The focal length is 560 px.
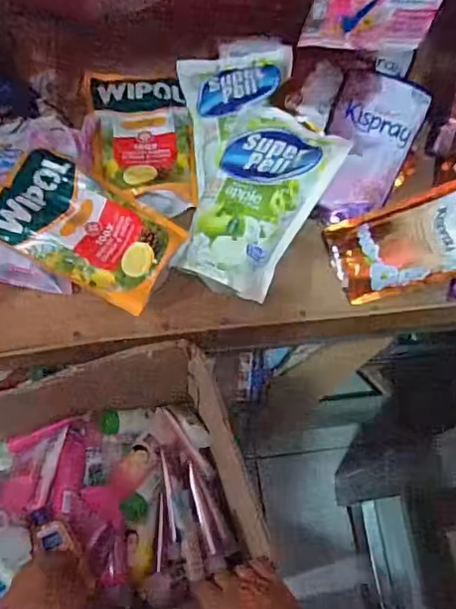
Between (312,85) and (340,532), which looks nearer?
(312,85)

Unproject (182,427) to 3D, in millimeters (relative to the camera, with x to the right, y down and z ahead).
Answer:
(-69, 185, 826)

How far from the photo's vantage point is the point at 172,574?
0.742 meters

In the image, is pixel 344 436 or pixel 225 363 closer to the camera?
pixel 225 363

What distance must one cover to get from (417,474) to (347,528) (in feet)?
0.691

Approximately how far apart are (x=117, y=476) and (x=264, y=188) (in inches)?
17.57

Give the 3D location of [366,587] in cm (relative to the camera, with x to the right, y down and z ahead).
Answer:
(30.1, 61.8, 120.2)

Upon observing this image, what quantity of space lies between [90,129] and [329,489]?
3.266ft

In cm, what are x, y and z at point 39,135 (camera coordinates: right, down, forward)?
(-24.2, -21.5, 71.3)

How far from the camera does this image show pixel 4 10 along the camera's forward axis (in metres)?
0.752

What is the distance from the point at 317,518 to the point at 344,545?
8.3cm

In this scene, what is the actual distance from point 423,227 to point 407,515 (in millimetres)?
818

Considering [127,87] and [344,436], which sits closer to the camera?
[127,87]

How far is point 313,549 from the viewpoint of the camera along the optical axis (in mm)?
1312

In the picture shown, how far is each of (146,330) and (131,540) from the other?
0.347m

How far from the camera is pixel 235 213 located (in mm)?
632

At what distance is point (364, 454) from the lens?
4.319ft

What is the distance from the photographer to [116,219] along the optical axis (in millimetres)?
646

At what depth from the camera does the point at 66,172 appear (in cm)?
66.4

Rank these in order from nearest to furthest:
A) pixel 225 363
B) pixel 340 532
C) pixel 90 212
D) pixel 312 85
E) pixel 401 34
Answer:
1. pixel 401 34
2. pixel 90 212
3. pixel 312 85
4. pixel 225 363
5. pixel 340 532

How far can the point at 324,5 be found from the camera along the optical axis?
0.473 m

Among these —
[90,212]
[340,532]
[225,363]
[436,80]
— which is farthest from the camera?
[340,532]

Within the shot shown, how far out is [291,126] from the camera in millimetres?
687
